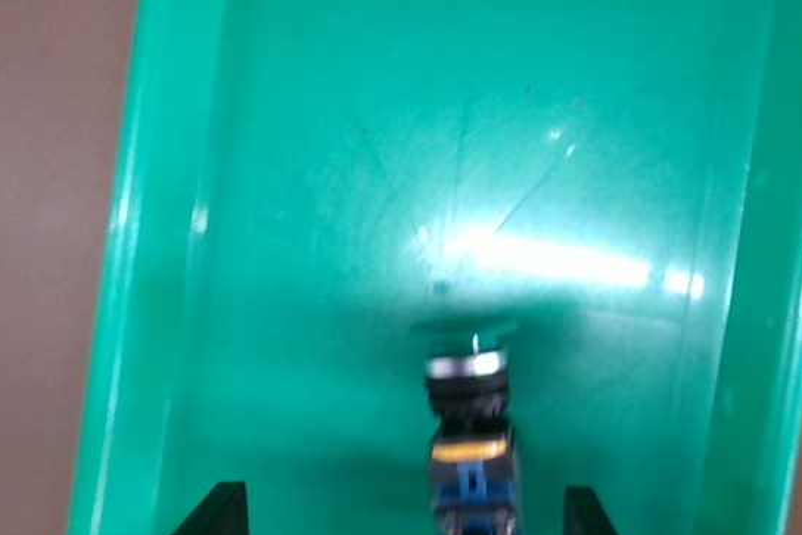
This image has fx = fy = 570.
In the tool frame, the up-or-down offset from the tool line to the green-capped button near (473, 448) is 8 millimeters up.
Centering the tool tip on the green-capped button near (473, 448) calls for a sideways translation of 19 millimeters to the right.
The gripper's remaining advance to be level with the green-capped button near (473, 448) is 21 millimeters.
